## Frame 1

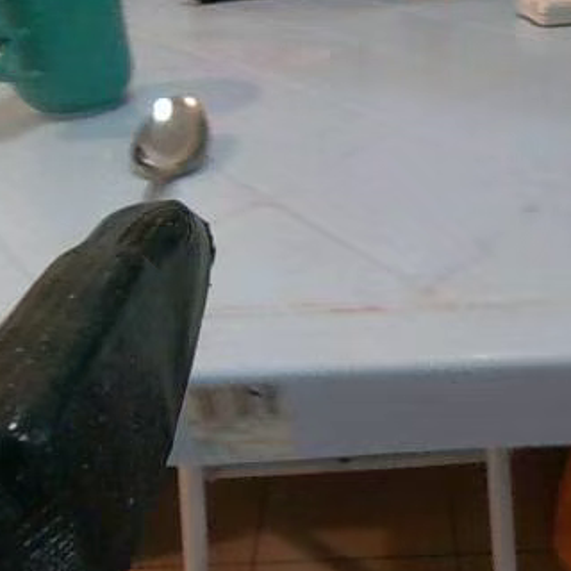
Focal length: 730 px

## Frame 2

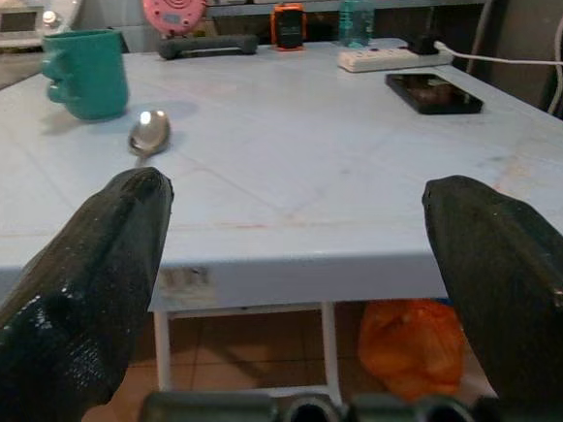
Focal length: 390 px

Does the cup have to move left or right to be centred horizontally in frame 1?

right

